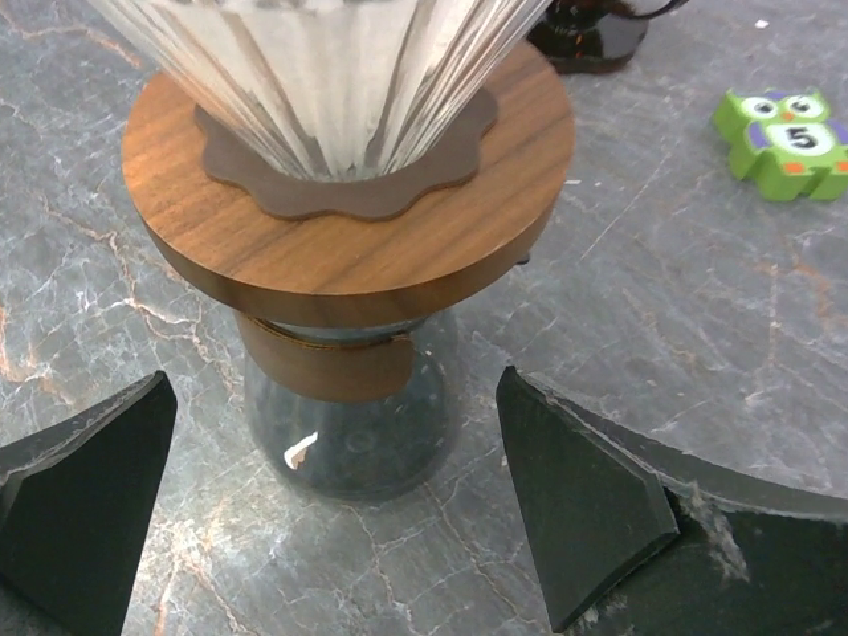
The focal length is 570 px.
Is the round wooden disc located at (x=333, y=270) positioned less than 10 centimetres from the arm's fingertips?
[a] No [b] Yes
[b] Yes

